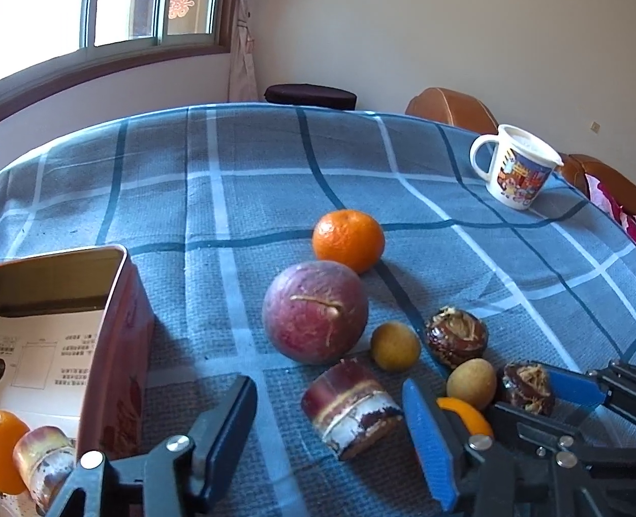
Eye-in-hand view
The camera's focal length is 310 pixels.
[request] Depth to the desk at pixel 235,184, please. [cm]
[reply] 27.9
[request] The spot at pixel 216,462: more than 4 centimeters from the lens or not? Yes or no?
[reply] yes
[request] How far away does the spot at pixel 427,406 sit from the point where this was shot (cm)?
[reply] 8.6
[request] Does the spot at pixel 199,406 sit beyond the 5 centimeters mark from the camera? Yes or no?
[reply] yes
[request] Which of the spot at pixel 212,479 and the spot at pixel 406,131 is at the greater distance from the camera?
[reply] spot at pixel 406,131
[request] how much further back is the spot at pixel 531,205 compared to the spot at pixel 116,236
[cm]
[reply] 17.4
